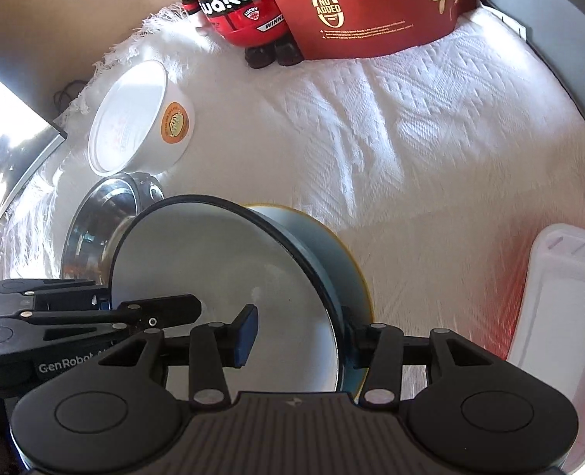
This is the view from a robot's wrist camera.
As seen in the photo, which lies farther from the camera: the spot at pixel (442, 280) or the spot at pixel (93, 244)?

The spot at pixel (93, 244) sits farther back.

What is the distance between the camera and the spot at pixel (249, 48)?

Approximately 30.8 cm.

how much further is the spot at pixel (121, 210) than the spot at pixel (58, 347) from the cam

About 22.2 cm further away.

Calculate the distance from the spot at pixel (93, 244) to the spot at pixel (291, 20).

35.3 cm

